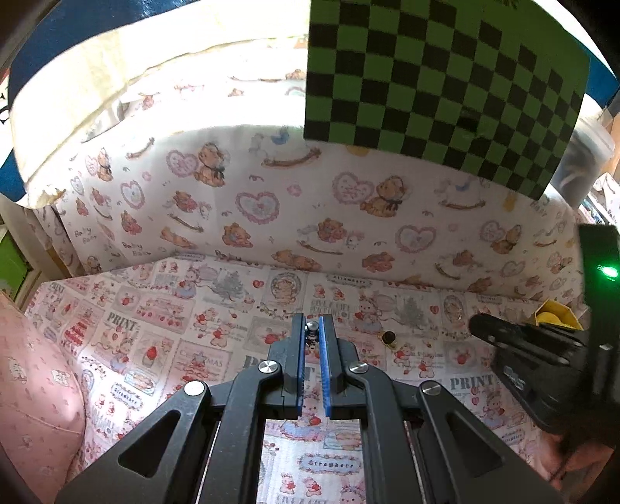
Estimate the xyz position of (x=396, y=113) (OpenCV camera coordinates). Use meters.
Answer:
(0.044, -0.072, 0.097)

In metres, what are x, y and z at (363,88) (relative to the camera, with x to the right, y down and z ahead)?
(0.026, -0.081, 0.090)

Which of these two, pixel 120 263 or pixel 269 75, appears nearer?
pixel 269 75

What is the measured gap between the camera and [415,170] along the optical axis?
0.139m

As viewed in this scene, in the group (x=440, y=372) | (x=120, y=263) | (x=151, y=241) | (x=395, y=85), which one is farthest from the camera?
(x=120, y=263)

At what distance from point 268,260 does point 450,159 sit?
0.583 feet

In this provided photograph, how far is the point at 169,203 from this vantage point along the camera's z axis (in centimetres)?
18.8

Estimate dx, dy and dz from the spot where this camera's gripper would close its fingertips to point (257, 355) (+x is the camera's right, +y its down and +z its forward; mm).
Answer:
(-39, 40, 41)

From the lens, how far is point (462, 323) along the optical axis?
0.199 meters

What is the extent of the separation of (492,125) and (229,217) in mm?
203

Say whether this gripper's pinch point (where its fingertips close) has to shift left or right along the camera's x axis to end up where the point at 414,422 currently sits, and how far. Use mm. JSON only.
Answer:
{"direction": "right", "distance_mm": 35}

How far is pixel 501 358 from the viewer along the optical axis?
0.342 feet

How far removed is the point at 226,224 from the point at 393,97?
0.164 m

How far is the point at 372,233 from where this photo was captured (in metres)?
0.187

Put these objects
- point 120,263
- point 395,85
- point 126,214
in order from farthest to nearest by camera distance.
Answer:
point 120,263 → point 126,214 → point 395,85

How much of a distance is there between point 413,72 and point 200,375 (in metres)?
0.236

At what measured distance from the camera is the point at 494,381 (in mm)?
153

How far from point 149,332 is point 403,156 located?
9.90 inches

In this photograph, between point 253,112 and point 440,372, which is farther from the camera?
point 440,372

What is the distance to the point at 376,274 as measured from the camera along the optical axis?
0.225 metres

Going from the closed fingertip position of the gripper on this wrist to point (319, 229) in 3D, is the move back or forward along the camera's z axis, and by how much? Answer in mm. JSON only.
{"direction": "forward", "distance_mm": 60}

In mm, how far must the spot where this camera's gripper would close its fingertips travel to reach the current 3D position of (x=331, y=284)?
94

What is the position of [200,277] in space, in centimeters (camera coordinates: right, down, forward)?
(-10.7, 1.8, 22.1)

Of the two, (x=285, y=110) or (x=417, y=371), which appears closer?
(x=285, y=110)

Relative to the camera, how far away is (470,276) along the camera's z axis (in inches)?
8.17

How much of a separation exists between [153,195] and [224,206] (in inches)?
2.94

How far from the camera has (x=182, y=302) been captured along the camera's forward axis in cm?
20.1
